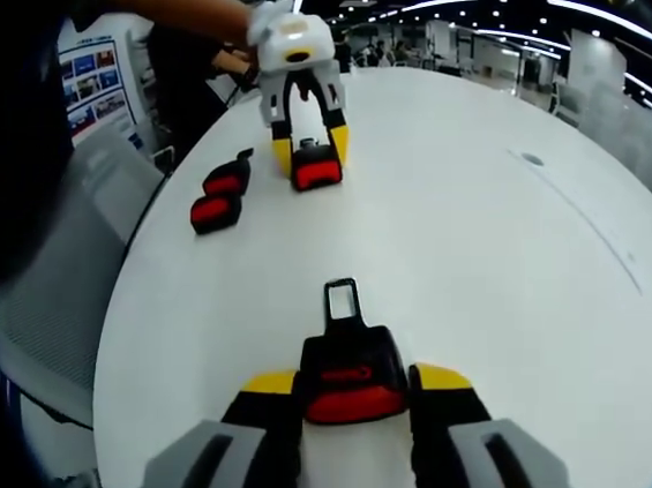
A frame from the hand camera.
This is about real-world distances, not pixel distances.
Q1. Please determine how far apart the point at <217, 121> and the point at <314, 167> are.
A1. Estimated: 68 cm.

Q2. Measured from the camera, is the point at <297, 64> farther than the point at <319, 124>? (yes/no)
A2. no

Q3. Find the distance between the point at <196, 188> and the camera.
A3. I'd say 33 cm.

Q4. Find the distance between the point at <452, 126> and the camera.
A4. About 36 cm.

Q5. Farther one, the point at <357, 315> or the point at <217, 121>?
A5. The point at <217, 121> is further away.

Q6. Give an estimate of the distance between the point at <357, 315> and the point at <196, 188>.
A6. I get 32 cm.

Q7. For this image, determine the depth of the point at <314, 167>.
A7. I'd say 24 cm.

